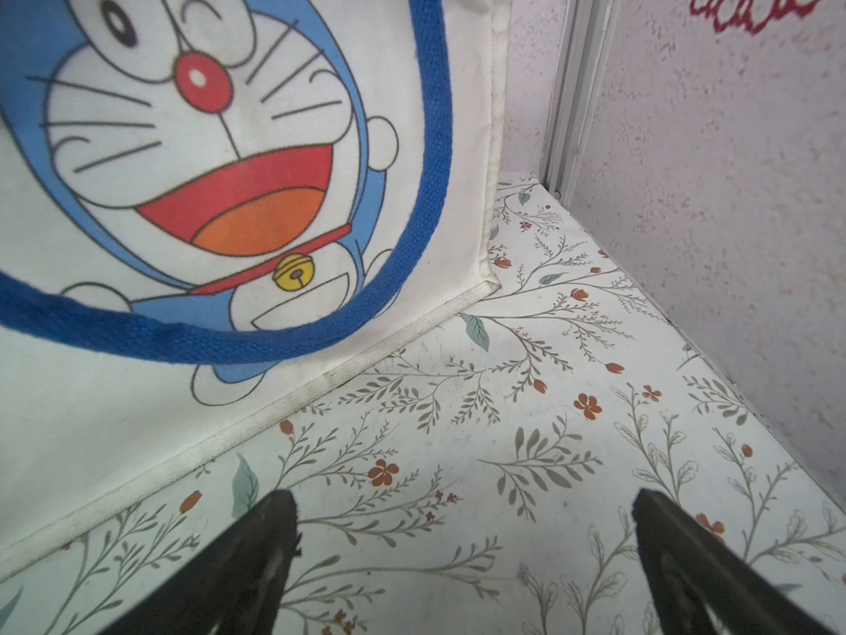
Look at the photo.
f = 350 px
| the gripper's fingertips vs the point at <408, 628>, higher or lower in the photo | higher |
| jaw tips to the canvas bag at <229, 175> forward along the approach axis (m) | 0.08 |
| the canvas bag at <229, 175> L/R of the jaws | left |
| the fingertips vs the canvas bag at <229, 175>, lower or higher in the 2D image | lower |
